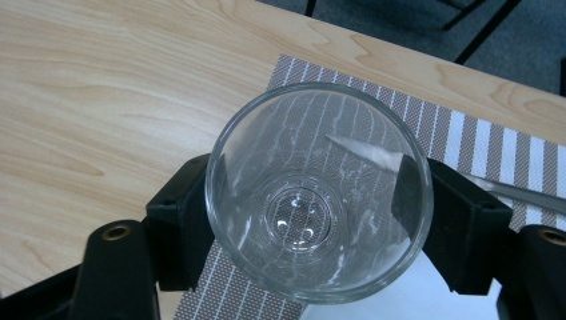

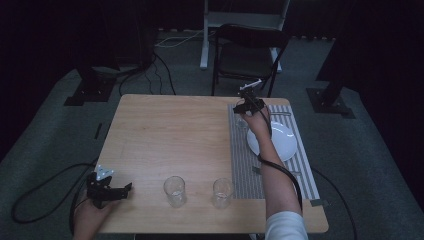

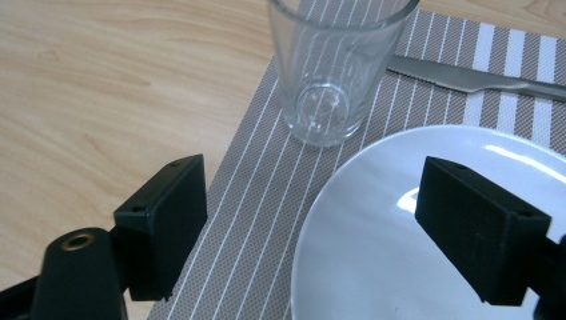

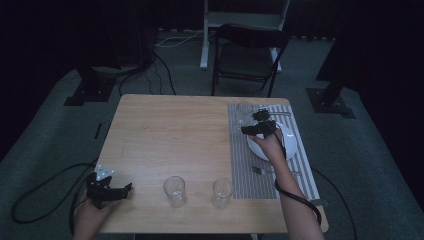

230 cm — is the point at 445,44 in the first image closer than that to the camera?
yes
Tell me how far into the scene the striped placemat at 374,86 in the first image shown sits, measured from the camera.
24.4 cm
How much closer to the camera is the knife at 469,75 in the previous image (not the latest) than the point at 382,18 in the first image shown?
79.2 cm
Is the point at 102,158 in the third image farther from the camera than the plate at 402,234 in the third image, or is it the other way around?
the point at 102,158 in the third image
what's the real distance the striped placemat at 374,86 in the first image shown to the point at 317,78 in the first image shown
4.9 cm
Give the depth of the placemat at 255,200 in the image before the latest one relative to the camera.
19.4 cm
